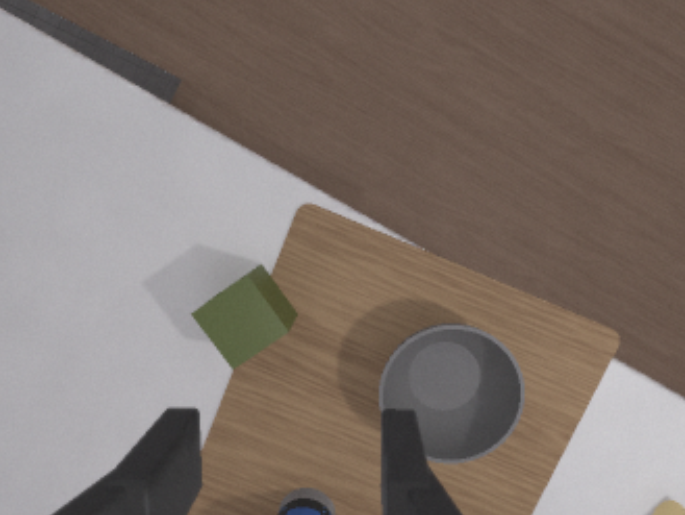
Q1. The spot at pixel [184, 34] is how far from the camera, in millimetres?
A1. 1066

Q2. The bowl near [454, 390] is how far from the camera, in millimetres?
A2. 421

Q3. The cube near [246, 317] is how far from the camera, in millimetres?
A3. 375

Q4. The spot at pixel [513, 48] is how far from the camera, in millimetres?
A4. 1036

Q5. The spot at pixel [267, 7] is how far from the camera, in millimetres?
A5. 1050

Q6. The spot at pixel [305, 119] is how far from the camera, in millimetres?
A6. 1078

